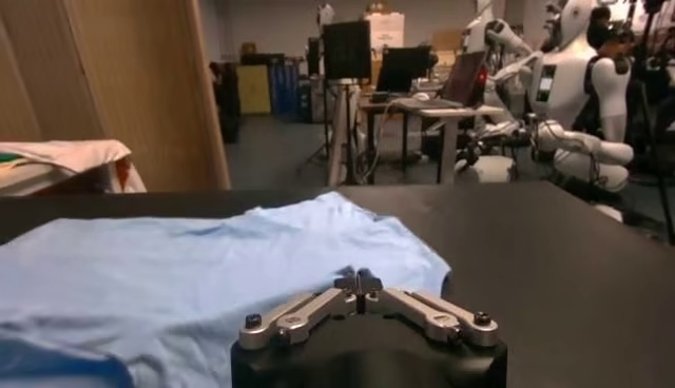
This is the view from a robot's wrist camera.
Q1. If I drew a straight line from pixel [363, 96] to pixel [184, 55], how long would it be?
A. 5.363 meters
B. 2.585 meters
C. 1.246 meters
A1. C

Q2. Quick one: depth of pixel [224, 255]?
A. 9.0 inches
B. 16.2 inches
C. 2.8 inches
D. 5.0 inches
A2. B

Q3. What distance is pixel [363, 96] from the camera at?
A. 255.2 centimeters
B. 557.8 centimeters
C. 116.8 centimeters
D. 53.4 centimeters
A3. A

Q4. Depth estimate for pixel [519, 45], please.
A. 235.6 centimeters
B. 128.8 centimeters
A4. A

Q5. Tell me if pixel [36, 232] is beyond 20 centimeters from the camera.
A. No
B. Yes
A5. B

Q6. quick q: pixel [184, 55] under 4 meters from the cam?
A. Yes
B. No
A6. A

